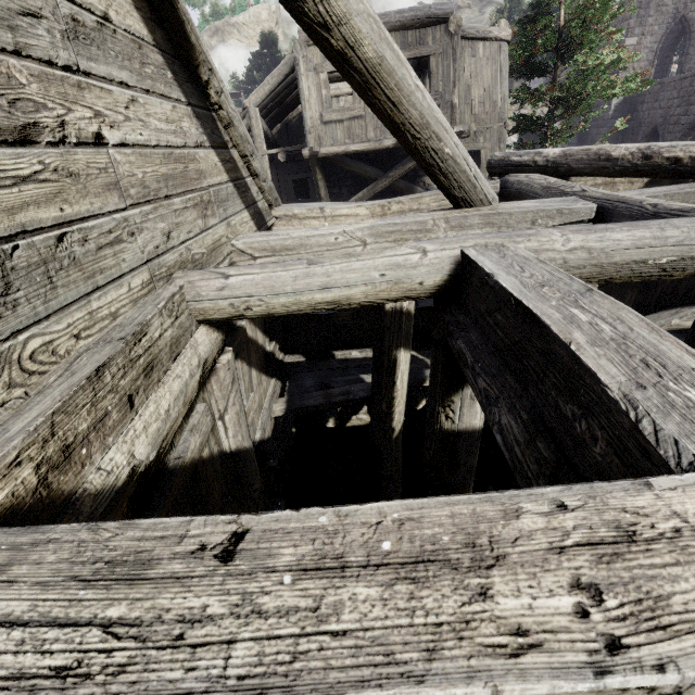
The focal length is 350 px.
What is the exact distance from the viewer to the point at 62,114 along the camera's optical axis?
5.98 feet

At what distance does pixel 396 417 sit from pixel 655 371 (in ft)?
14.2

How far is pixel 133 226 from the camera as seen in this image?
7.52 feet

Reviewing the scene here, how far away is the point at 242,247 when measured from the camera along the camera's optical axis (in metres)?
4.00

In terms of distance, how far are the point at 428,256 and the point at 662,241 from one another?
5.42ft

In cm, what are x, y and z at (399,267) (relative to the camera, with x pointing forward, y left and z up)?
(258, -38, 59)

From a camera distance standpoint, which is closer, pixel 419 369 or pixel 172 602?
pixel 172 602

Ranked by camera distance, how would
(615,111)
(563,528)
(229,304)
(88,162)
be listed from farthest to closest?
(615,111)
(229,304)
(88,162)
(563,528)

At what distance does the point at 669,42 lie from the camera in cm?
2416

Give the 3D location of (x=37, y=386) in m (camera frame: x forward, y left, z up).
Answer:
(1.51, 1.35, -0.17)

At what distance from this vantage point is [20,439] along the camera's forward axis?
1.25 metres

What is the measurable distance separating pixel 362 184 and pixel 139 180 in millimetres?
12695

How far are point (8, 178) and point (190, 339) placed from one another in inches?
55.0

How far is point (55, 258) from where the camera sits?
66.5 inches

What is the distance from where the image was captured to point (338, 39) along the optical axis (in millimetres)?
2619

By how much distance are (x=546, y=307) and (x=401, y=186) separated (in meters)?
12.7

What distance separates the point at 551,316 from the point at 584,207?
9.91ft

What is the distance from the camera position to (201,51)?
3.36 metres

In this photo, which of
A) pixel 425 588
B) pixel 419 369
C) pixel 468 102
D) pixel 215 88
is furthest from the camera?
pixel 468 102

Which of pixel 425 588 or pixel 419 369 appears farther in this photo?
pixel 419 369

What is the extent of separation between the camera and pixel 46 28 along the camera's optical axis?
5.83ft

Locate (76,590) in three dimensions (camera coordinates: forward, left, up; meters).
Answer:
(0.77, 0.60, -0.54)

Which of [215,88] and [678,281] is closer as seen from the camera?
[215,88]
